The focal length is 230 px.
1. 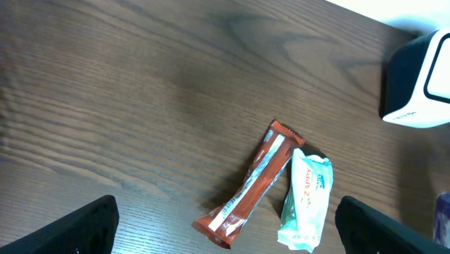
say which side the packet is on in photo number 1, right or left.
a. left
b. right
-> b.
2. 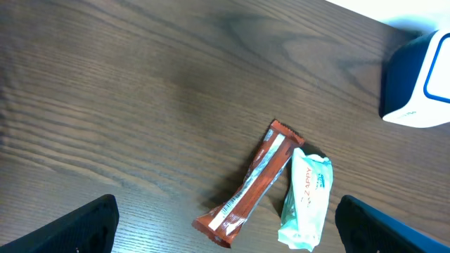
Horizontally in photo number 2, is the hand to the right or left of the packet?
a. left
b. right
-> a.
